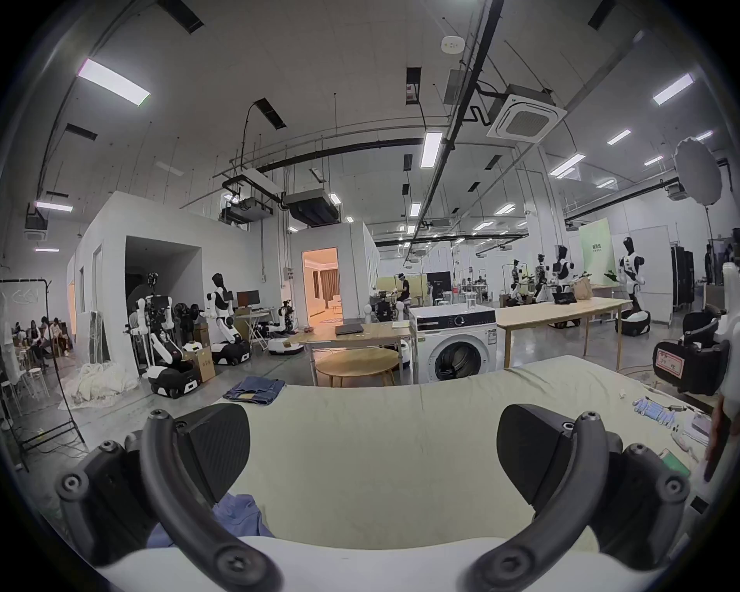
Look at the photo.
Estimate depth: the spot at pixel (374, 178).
24.6 ft.

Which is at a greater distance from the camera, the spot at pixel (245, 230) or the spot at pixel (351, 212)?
The spot at pixel (351, 212).

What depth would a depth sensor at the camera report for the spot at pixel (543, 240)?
16.5 ft.

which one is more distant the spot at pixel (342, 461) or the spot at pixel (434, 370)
The spot at pixel (434, 370).

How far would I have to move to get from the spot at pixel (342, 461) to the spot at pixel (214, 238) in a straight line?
18.2 ft.

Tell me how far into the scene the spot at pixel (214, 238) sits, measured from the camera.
14.2 ft.

